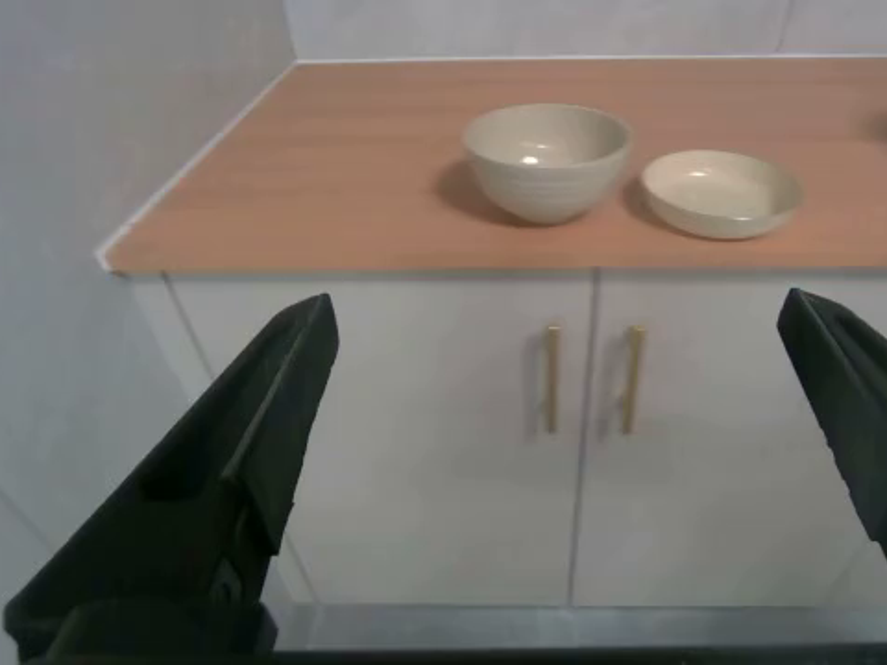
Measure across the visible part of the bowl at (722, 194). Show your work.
Actual span ≈ 13.6 cm
Endpoints: (644, 186), (798, 203)
Span in the image = √((798 − 644)² + (203 − 186)²) = 155 px
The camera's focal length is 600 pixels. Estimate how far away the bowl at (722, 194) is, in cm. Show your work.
Distance = focal length × actual span ÷ span in the image = 600 × 13.6 ÷ 155 = 52.6 cm
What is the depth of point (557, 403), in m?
0.63
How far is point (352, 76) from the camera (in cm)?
87.3
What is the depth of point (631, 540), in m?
0.81
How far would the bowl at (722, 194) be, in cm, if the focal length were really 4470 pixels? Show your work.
Distance = focal length × actual span ÷ span in the image = 4470 × 13.6 ÷ 155 = 392.2 cm
